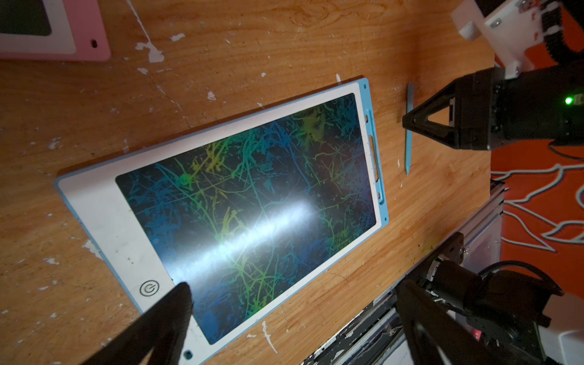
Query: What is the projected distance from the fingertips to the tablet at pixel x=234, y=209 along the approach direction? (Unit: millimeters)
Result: 94 millimeters in the pointing direction.
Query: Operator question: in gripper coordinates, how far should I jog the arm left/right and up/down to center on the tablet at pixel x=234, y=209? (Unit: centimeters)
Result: It's 5.5 centimeters left and 2.2 centimeters down.
